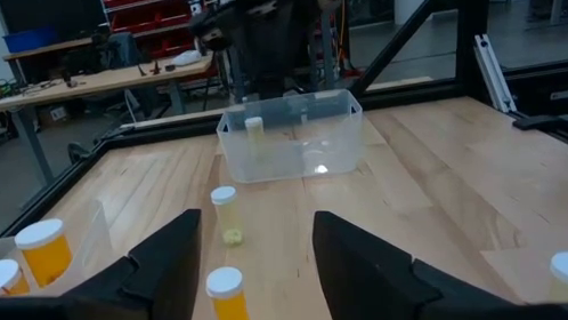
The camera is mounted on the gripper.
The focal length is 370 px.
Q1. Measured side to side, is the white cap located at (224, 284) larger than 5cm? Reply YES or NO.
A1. NO.

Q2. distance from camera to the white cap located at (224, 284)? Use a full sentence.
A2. Along the camera's viewing axis, the white cap located at (224, 284) is 0.261m out.

